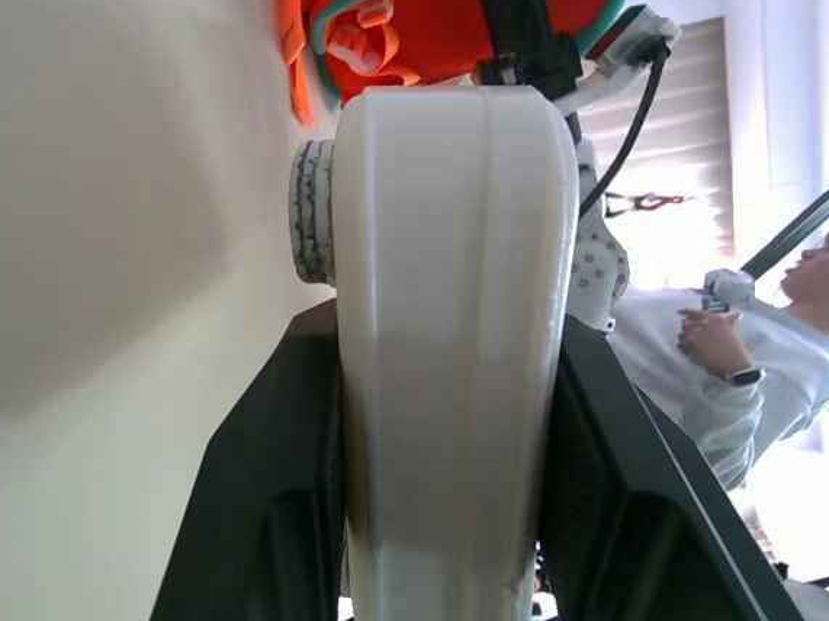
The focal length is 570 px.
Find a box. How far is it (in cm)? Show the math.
Location: (447, 288)
Opposite edges: (340, 353), (558, 353)
Apparent size = 558 - 340 = 218 px
Physical size ≈ 2.5 cm
Distance = focal length × physical size / apparent size = 570 × 2.5 / 218 = 6.5 cm
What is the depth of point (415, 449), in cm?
6.6
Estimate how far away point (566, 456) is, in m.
0.062
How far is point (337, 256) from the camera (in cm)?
6.5
